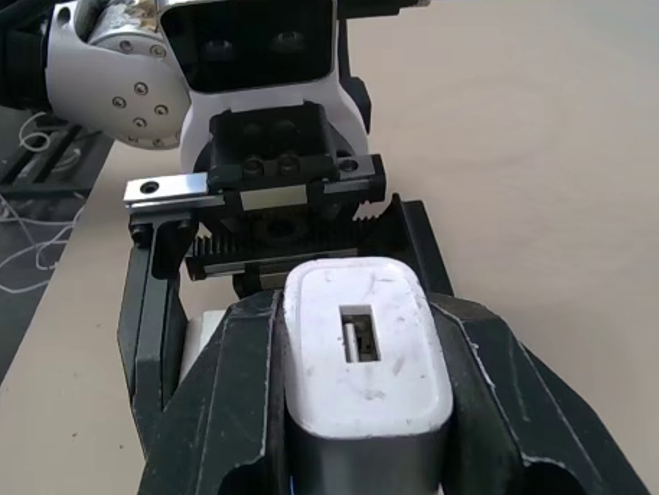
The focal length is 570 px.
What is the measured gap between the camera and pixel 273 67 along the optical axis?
155 mm

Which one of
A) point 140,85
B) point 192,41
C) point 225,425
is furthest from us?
point 140,85

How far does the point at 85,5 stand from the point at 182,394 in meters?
0.22

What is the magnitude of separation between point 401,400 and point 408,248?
8.2 centimetres

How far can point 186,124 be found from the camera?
175 mm

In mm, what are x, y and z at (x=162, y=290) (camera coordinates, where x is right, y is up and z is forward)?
(-44, -11, 147)

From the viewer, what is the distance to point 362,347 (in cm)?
7.9

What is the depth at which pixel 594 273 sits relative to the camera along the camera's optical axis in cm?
24.0

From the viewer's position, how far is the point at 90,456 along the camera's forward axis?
0.16m

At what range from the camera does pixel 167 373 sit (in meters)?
0.14

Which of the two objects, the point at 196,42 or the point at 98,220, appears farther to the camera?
the point at 98,220

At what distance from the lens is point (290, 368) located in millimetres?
74

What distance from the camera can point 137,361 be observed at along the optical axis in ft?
0.45

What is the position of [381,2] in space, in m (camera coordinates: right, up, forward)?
(0.012, 0.058, 0.136)

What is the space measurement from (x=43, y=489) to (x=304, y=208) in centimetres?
10.8

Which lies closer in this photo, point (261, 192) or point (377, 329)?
point (377, 329)

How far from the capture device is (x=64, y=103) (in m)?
0.24

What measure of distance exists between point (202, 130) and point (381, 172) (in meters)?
0.06

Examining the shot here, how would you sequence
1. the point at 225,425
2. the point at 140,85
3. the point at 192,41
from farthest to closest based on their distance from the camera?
the point at 140,85, the point at 192,41, the point at 225,425

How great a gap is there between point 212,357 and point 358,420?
0.064ft

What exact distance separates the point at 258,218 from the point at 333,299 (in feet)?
0.28

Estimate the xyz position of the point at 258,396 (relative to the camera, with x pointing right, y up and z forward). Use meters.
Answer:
(-0.008, -0.017, 0.063)

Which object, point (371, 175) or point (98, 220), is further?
point (98, 220)
